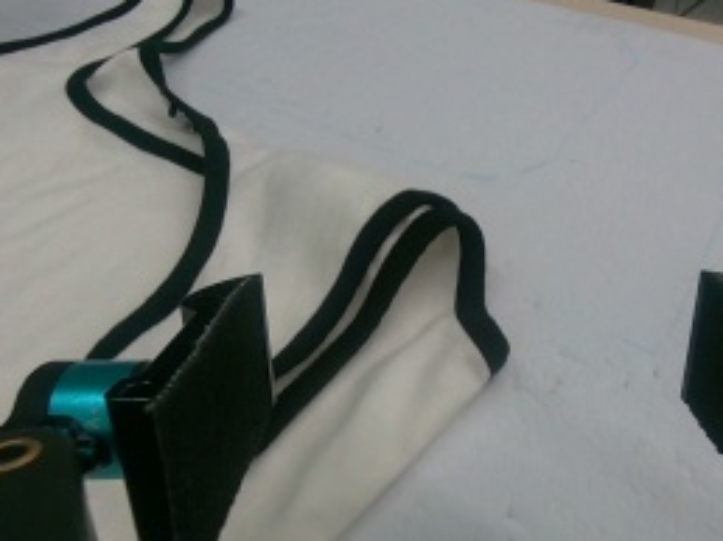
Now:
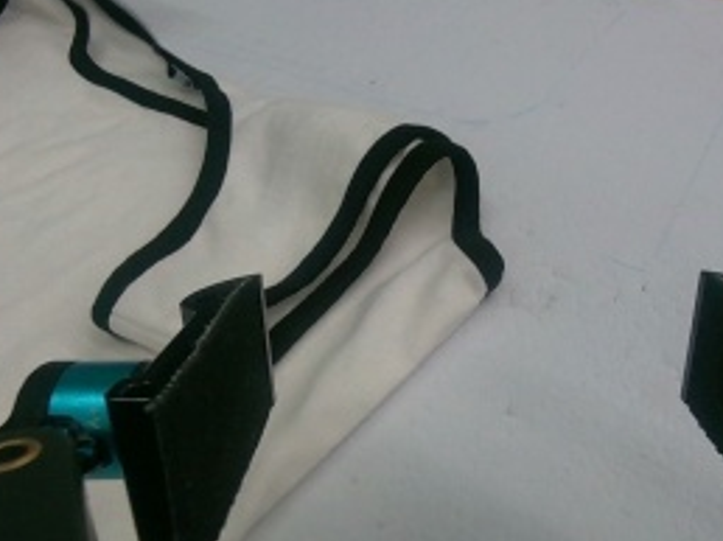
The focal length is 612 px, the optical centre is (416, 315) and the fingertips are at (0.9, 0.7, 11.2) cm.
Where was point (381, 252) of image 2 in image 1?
[380, 327]
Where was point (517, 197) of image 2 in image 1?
[523, 265]
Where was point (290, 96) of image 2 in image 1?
[292, 146]
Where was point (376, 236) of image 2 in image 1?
[376, 308]
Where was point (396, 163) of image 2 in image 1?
[399, 232]
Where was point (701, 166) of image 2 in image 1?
[717, 234]
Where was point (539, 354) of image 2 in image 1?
[543, 448]
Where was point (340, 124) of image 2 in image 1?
[343, 187]
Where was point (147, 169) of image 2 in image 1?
[140, 221]
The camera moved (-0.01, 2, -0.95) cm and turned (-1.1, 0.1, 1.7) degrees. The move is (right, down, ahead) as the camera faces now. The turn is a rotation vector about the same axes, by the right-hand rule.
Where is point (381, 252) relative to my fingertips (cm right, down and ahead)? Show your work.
In image 1: (380, 327)
Lens distortion: small
With the camera's turn undone = (380, 327) rotated by (1.1, -0.1, -1.7) degrees = (379, 316)
Shift in y = 316 - 252 = 64 px
Pixels from centre = 316 - 315 = 1 px
Depth = (focal length · move down - pixels from centre · move ahead) / shift = (612 · 2 - 1 · (-0.95)) / 64 = (1224 - (-0.95)) / 64 = 1224.95 / 64 = 19.1 cm
Right of the camera = (x - centre x) · depth / focal length = (381 - 416) · 19.1 / 612 = -1.1 cm
Down from the camera = (y - centre y) · depth / focal length = (252 - 315) · 19.1 / 612 = -2.0 cm
Offset = (right, down, depth) - fingertips = (-1.1, -2.0, 19.1) - (0.9, 0.7, 11.2) = (-2.0, -2.7, 7.9) cm
Would the fingertips close on that exact spot? no
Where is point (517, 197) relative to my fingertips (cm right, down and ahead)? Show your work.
In image 1: (523, 265)
Lens distortion: small
With the camera's turn undone = (523, 265) rotated by (1.1, -0.1, -1.7) degrees = (520, 250)
Shift in y = 250 - 197 = 53 px
Pixels from centre = 250 - 315 = -65 px
Depth = (focal length · move down - pixels from centre · move ahead) / shift = (612 · 2 - (-65) · (-0.95)) / 53 = (1224 - 61.75) / 53 = 1162.25 / 53 = 21.9 cm
Right of the camera = (x - centre x) · depth / focal length = (517 - 416) · 21.9 / 612 = 3.6 cm
Down from the camera = (y - centre y) · depth / focal length = (197 - 315) · 21.9 / 612 = -4.2 cm
Offset = (right, down, depth) - fingertips = (3.6, -4.2, 21.9) - (0.9, 0.7, 11.2) = (2.7, -4.9, 10.7) cm
Would the fingertips close on that exact spot? no
